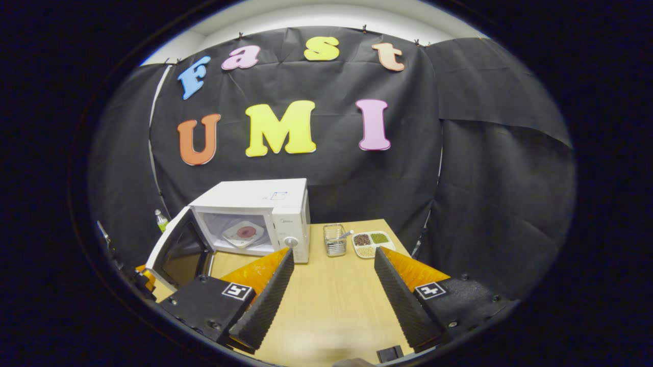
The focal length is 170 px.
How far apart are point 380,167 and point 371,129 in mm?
239

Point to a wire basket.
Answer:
[334,239]

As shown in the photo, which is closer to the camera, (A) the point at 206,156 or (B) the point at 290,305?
(B) the point at 290,305

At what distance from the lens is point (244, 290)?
62mm

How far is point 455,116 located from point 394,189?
64.6cm

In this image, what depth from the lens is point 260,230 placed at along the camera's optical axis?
2.007 ft

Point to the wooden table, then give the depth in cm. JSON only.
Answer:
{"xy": [326, 300], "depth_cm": 35.9}

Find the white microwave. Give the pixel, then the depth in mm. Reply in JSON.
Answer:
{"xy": [255, 201], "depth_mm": 483}

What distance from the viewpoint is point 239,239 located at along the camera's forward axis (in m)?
0.553

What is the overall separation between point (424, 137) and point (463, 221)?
0.607 metres

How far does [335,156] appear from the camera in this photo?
2.688 ft

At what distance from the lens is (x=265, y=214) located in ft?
1.479

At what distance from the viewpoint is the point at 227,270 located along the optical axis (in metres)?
0.436

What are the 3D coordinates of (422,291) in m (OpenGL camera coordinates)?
(0.051, -0.064, -0.059)

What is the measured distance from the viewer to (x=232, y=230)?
578 mm

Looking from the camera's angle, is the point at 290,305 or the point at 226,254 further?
the point at 226,254

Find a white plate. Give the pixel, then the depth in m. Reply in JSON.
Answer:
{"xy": [242, 234], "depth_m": 0.574}

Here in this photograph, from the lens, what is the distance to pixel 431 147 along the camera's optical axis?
807 mm

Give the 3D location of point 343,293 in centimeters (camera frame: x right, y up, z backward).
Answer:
(4.3, -35.5, -38.7)

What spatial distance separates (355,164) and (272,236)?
57.8cm

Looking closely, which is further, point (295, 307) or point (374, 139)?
point (374, 139)
